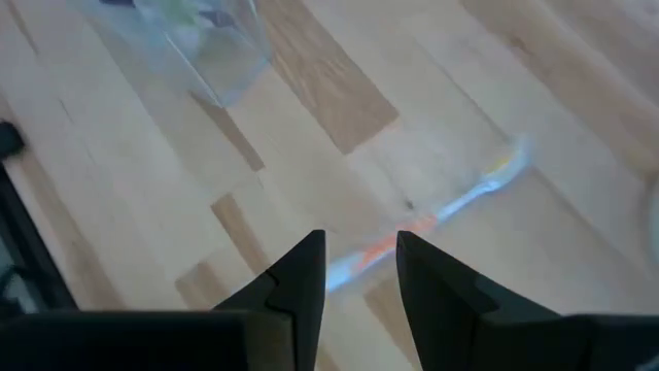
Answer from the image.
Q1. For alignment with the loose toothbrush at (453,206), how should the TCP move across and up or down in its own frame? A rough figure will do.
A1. To center the loose toothbrush at (453,206) on the tool axis, the gripper moves 0.06 meters to the right and 0.03 meters down.

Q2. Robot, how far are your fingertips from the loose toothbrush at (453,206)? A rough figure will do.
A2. The loose toothbrush at (453,206) lies roughly 0.11 meters from the fingertips.

